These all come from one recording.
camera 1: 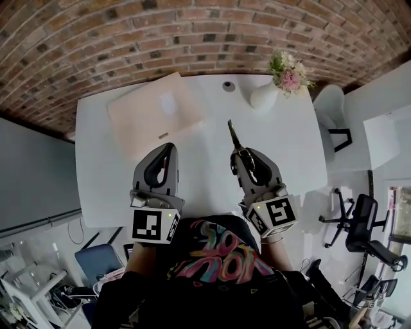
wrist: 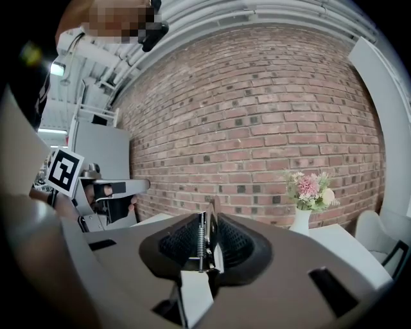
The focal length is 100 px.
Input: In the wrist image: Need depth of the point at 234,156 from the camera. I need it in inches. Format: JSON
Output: {"result_in": 20.0}
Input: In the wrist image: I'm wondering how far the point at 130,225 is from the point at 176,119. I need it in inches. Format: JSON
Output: {"result_in": 44.1}
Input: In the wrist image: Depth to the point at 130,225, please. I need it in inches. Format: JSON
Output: {"result_in": 29.6}
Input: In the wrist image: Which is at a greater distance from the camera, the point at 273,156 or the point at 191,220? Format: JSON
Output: {"result": "point at 273,156"}
